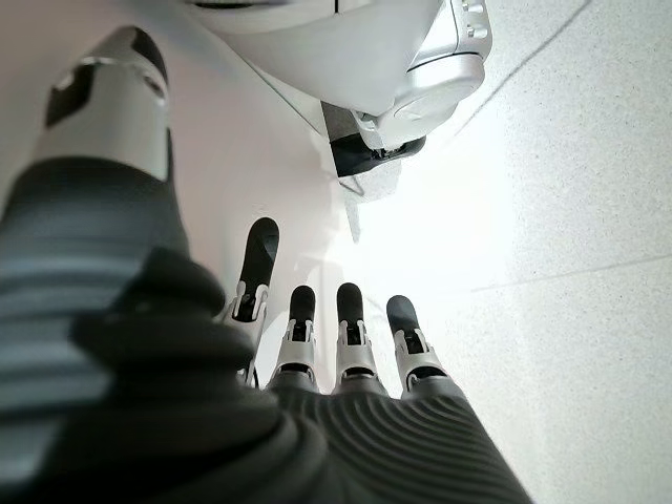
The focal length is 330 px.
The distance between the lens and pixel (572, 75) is 52 cm.
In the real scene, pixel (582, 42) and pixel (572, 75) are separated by 5 cm, point to point.
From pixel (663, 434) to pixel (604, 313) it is 21 cm.
